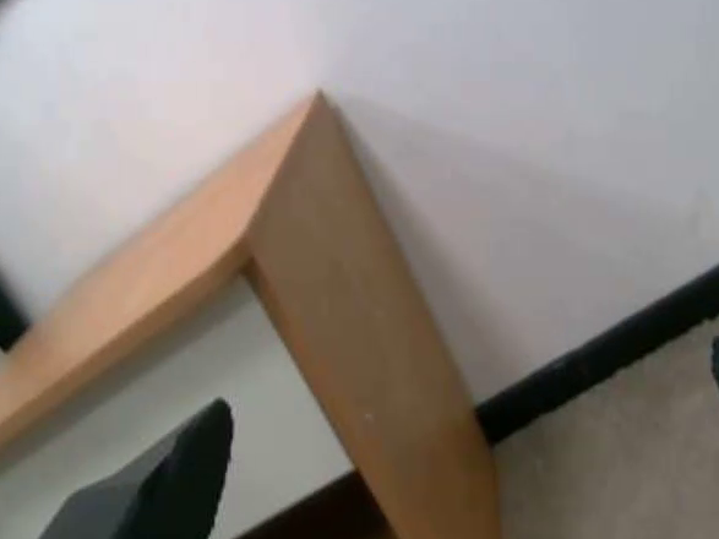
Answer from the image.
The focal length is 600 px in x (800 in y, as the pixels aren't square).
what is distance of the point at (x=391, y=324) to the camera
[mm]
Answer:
Approx. 635 millimeters
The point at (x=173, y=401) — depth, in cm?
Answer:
Approx. 45.5 centimeters
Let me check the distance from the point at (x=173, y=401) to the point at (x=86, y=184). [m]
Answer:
Approx. 0.420 meters
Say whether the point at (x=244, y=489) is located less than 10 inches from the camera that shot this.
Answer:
No
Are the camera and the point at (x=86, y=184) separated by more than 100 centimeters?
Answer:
No
